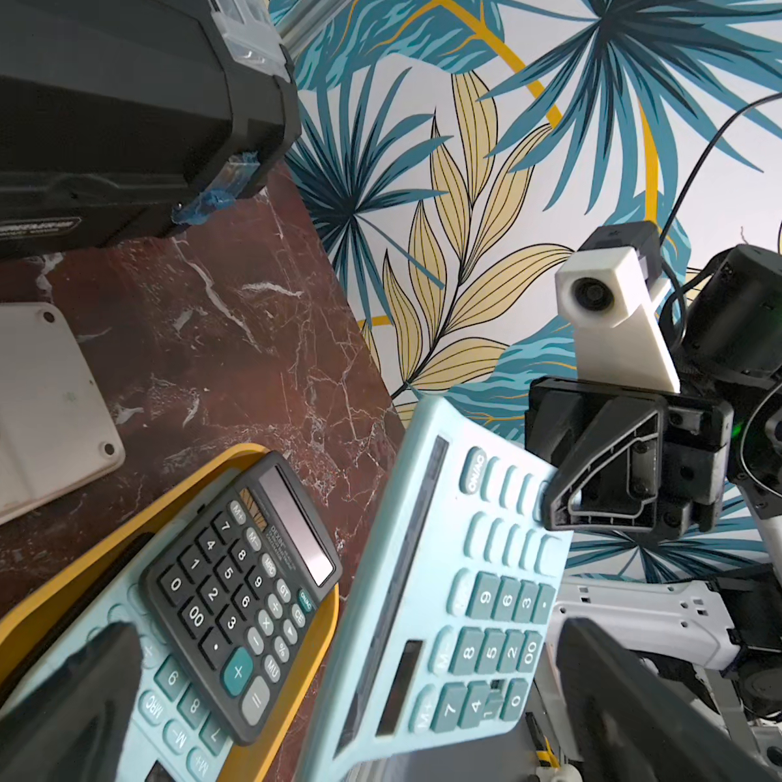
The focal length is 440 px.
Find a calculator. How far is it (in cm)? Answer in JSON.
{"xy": [238, 582], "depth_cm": 29.0}
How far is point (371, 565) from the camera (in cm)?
13.2
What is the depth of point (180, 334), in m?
0.41
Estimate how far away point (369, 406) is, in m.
0.68
